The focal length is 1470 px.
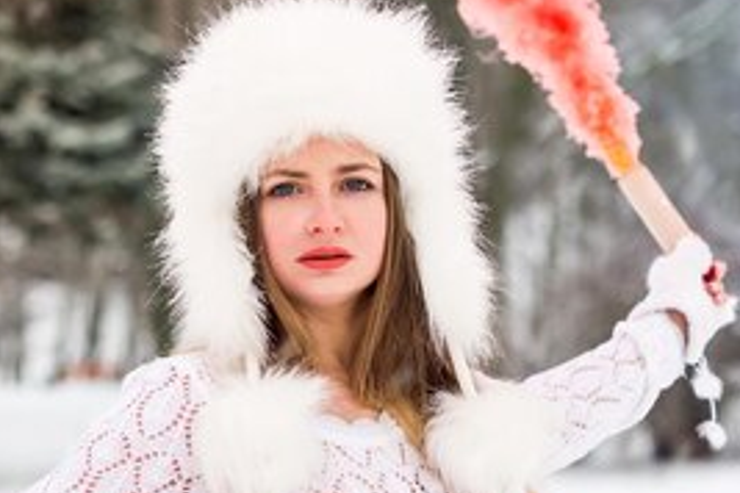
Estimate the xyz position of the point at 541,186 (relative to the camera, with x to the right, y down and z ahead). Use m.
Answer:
(2.51, -0.86, 21.52)

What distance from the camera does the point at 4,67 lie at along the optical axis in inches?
604

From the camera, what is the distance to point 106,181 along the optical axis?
1536 cm

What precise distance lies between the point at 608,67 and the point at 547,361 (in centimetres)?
1345

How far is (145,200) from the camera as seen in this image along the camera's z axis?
16030mm

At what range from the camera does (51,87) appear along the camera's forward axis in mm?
15479

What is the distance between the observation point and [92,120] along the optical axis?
626 inches

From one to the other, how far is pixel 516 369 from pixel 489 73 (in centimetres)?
412

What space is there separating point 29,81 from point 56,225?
6.81 feet

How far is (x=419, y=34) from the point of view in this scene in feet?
8.23

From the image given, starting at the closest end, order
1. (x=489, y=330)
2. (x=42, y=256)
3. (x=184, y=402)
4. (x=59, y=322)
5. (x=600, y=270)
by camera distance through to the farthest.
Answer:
(x=184, y=402) → (x=489, y=330) → (x=600, y=270) → (x=42, y=256) → (x=59, y=322)

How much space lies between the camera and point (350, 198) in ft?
7.56

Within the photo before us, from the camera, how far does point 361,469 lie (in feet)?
7.14

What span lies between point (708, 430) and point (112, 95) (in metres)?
13.9

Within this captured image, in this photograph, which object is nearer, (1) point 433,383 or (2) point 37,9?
(1) point 433,383

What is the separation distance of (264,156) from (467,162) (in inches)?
18.5

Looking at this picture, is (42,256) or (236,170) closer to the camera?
(236,170)

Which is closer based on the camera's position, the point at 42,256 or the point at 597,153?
the point at 597,153

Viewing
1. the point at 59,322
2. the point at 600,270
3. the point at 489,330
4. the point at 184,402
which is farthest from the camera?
the point at 59,322

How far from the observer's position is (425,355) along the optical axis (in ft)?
7.88

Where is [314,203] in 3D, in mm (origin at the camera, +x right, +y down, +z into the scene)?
(-85, -66, 2284)

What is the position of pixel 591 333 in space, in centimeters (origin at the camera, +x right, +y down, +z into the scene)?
(238, 94, 1578)

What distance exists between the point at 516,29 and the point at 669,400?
12.4 m
